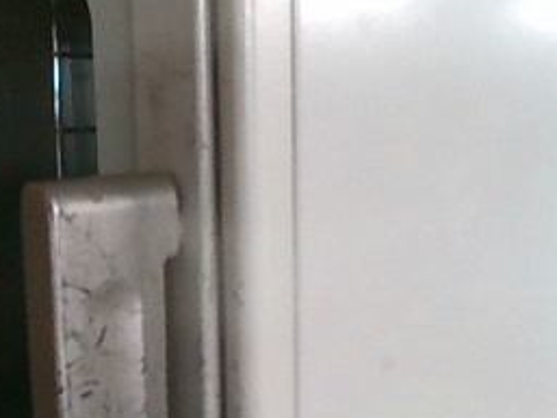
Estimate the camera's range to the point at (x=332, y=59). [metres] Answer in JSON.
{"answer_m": 0.154}
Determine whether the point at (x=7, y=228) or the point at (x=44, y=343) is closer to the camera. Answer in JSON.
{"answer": "point at (x=44, y=343)"}
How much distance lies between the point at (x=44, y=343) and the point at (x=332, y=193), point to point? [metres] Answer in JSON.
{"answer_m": 0.059}
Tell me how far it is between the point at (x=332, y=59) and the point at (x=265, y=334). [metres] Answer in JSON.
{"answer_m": 0.051}
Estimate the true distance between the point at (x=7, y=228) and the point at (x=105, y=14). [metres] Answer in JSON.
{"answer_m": 0.094}
